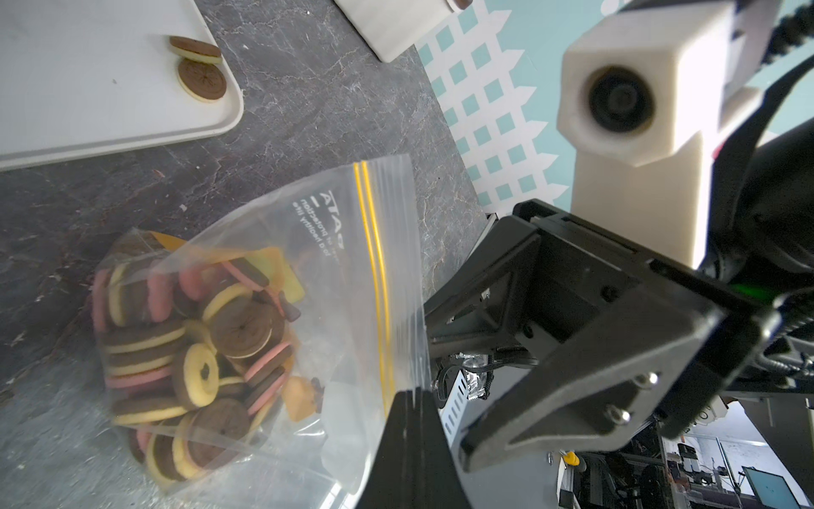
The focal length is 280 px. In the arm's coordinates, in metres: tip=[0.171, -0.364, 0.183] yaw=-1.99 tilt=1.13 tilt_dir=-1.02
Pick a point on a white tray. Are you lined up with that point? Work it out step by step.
White tray: at (94, 96)
Spot straight below the gripper: (371, 403)
Error right in the picture ≈ -0.107 m
Error up in the picture ≈ 0.159 m
Picture right, in the arm's axes = (cos(yaw), sin(yaw)) = (cos(-1.99), sin(-1.99)) = (-0.407, -0.913)
Picture up, in the arm's axes = (-sin(yaw), cos(yaw)) = (0.913, -0.407)
Move = error right × picture right + error up × picture up = -0.107 × (-0.407, -0.913) + 0.159 × (0.913, -0.407) = (0.189, 0.033) m
Goal = tip + move = (0.171, -0.364) + (0.189, 0.033) = (0.360, -0.331) m
Length of the move = √(0.189² + 0.033²) = 0.192 m
Lined up (within 0.02 m)? 0.192 ≥ 0.02, so no
